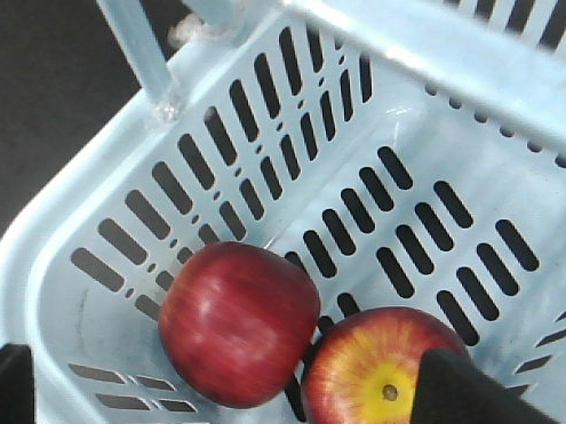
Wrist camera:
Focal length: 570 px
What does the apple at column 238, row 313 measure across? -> 71 mm
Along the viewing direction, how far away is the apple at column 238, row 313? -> 268 mm
